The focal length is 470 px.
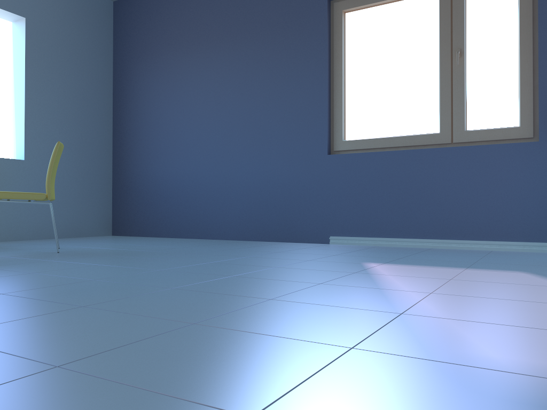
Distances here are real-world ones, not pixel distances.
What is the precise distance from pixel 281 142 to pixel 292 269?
80.9 inches

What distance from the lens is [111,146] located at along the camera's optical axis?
5031 mm

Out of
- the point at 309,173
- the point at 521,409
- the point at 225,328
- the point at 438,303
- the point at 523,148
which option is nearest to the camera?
the point at 521,409

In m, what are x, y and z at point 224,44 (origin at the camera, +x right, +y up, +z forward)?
(-0.44, 1.47, 4.31)

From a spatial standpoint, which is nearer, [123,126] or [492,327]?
[492,327]

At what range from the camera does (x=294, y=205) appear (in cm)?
393

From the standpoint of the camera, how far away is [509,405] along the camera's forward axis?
637mm

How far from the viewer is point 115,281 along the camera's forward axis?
1.76 m

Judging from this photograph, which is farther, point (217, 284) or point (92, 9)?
point (92, 9)

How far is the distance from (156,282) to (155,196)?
10.2ft

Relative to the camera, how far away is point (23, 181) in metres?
4.18

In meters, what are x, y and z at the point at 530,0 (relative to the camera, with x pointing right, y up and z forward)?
(1.69, 1.35, 3.12)

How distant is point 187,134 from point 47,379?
3.92m

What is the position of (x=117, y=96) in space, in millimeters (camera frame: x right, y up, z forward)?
(-1652, 1144, 5010)

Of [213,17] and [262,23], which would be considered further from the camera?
[213,17]

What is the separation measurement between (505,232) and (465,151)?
60 cm

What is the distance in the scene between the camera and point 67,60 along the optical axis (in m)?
4.57

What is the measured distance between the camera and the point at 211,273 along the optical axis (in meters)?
1.99

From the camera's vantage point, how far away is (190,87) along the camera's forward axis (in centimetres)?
451

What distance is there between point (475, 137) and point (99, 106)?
3620mm

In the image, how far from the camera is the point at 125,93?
494cm

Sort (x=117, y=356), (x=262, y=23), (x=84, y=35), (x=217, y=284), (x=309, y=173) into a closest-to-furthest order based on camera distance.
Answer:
(x=117, y=356), (x=217, y=284), (x=309, y=173), (x=262, y=23), (x=84, y=35)

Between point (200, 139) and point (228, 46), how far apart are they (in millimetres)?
875
